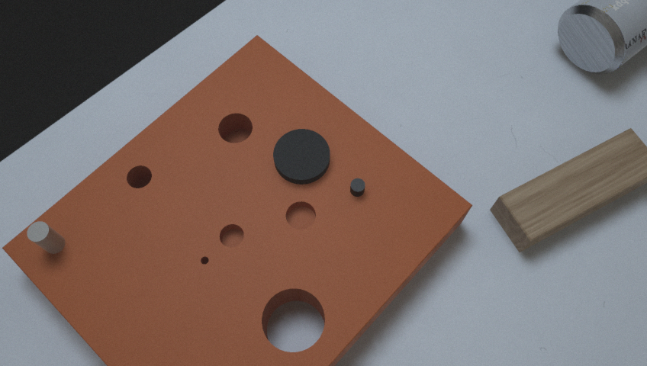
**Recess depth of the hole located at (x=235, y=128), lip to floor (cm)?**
2.1 centimetres

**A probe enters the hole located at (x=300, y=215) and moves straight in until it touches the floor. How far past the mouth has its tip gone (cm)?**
0.8 centimetres

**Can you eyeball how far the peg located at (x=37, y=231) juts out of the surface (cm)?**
2.2 centimetres

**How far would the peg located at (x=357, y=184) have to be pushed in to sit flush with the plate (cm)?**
0.8 centimetres

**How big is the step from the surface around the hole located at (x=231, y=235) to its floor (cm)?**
0.9 centimetres

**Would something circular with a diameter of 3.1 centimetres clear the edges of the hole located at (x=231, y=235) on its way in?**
No

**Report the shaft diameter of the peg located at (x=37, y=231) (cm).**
1.2 centimetres

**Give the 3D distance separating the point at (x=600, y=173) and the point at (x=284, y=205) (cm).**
19.7 centimetres

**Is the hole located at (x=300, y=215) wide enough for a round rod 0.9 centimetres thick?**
Yes

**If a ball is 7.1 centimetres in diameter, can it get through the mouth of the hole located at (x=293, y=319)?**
No

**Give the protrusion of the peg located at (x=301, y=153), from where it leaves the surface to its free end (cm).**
0.7 centimetres

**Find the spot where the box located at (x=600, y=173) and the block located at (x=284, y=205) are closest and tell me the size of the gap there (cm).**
2.1 centimetres

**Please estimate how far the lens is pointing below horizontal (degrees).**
66°

